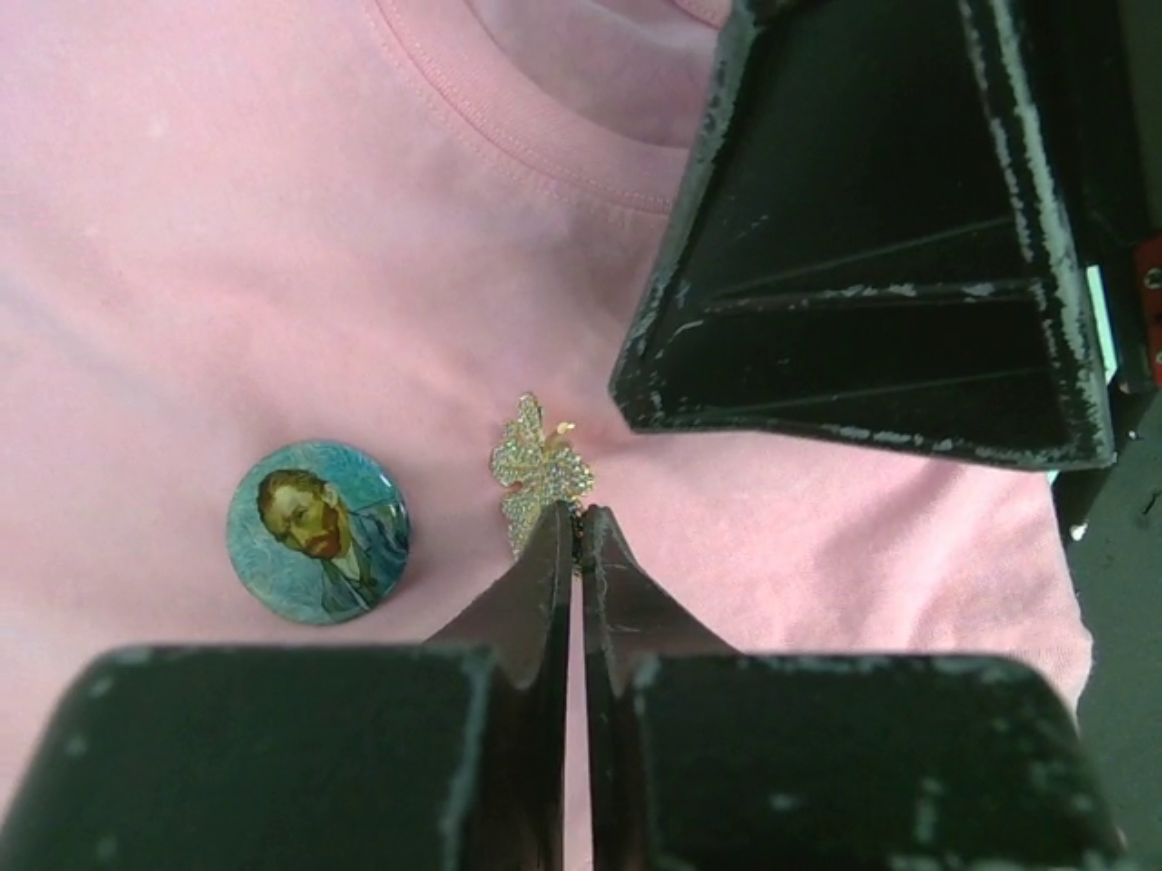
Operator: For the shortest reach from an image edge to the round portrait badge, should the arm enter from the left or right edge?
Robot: Left.
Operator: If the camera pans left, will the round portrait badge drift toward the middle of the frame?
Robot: Yes.
